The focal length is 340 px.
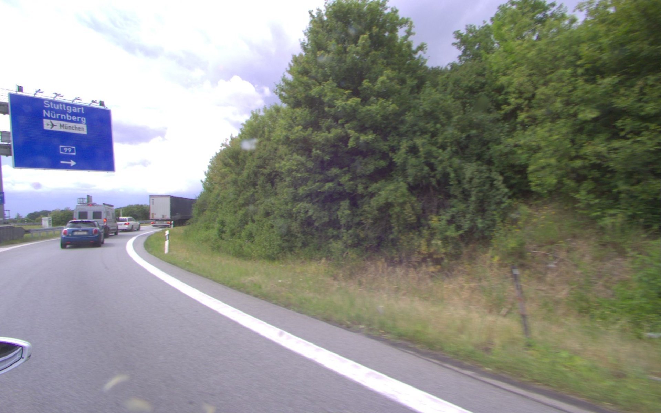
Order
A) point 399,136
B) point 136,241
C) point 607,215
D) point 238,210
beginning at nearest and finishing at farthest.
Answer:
point 607,215 → point 399,136 → point 238,210 → point 136,241

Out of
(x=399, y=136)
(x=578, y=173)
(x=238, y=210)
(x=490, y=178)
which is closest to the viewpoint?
(x=578, y=173)

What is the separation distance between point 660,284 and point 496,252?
10.7 feet

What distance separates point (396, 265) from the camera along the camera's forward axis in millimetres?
9274

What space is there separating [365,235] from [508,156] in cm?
453

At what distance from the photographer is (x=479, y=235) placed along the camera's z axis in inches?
335

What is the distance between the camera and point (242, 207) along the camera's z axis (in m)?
17.3

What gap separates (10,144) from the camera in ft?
86.0

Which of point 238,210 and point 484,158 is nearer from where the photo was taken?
point 484,158

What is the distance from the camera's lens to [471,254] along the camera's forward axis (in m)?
8.48

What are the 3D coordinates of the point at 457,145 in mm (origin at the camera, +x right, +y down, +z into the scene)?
(3563, -1817, 9510)

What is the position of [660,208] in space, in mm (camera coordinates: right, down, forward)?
(6461, -76, 6628)

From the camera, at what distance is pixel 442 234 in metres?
8.42

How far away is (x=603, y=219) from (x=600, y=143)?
1569mm

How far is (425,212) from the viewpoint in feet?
31.9

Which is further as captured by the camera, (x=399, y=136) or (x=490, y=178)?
(x=399, y=136)

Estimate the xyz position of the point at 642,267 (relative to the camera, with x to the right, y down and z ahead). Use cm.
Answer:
(528, 90, 573)

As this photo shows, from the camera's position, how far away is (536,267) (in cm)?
726

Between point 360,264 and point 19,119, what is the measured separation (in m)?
31.4

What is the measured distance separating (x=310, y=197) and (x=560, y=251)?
7766 millimetres

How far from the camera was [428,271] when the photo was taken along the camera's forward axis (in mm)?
8304

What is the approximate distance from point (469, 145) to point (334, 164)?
14.3ft

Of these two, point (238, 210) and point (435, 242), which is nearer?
point (435, 242)
